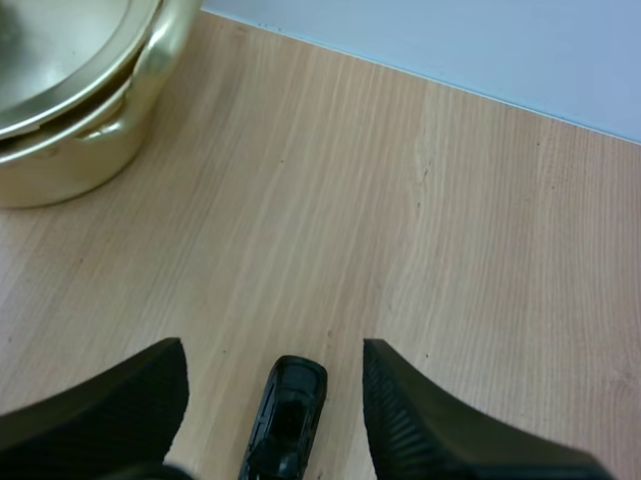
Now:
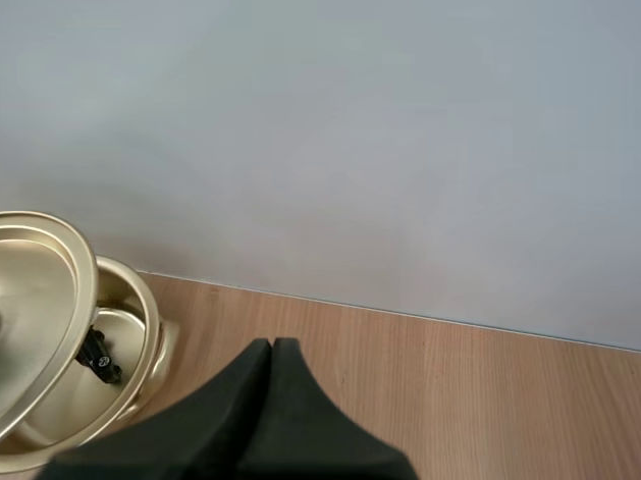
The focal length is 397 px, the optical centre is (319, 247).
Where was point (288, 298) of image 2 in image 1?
[351, 57]
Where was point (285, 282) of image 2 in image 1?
[356, 22]
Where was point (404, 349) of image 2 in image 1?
[511, 146]
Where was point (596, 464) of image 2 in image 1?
out of view
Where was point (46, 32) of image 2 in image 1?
out of view
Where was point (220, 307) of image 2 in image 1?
[250, 54]
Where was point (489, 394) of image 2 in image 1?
[622, 219]
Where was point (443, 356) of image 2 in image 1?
[564, 163]
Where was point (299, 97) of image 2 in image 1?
out of view
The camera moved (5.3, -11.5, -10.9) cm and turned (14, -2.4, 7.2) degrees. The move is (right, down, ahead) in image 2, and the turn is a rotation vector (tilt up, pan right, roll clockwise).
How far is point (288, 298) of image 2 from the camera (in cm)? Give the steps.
In image 1: (351, 57)
Lens distortion: small
Corrected for the turn = (351, 57) rotated by (-14, 2.4, -7.2) degrees = (348, 162)
Parallax in y = 162 − 298 = -136 px
Pixels from centre = 162 − 247 = -85 px
Depth = (focal length × move down − pixels from centre × move ahead) ÷ parallax = (397 × (-11.5) − (-85) × (-10.9)) ÷ (-136) = (-4565.5 − 926.5) ÷ (-136) = -5492 ÷ (-136) = 40.4 cm
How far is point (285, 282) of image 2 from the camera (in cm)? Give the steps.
In image 1: (356, 22)
Lens distortion: small
Corrected for the turn = (356, 22) rotated by (-14, 2.4, -7.2) degrees = (348, 132)
Parallax in y = 132 − 282 = -150 px
Pixels from centre = 132 − 247 = -115 px
Depth = (focal length × move down − pixels from centre × move ahead) ÷ parallax = (397 × (-11.5) − (-115) × (-10.9)) ÷ (-150) = (-4565.5 − 1253.5) ÷ (-150) = -5819 ÷ (-150) = 38.8 cm
